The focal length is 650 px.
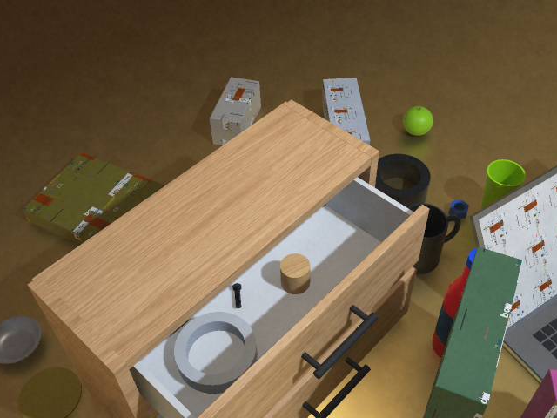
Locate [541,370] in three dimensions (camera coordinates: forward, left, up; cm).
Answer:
(97.2, -40.0, -24.5)

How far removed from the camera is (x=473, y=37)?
156.5 centimetres

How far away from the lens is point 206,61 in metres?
1.53

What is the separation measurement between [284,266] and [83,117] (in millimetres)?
731

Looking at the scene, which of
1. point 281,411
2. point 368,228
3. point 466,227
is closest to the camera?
point 281,411

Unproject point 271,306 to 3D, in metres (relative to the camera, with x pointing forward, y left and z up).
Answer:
(0.894, 0.010, -0.136)

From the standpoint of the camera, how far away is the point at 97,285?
765 millimetres

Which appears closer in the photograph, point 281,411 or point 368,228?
point 281,411

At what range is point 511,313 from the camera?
101.0cm

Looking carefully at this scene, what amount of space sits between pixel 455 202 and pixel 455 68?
1.436 feet

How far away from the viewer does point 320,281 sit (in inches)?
36.18

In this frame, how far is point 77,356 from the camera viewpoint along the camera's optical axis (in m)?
0.83

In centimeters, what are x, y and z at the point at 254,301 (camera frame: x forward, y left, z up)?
(90.1, 3.3, -12.9)

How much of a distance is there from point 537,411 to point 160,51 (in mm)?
1157

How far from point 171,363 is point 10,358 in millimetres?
340

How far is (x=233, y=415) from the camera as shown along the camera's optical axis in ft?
2.35

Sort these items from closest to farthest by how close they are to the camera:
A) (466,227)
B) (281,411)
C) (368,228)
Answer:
1. (281,411)
2. (368,228)
3. (466,227)

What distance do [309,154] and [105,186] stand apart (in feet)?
1.62

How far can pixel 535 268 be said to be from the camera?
101.5 cm

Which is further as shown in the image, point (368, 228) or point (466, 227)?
point (466, 227)

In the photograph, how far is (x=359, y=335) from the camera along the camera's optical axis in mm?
791

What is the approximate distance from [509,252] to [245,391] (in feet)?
1.63
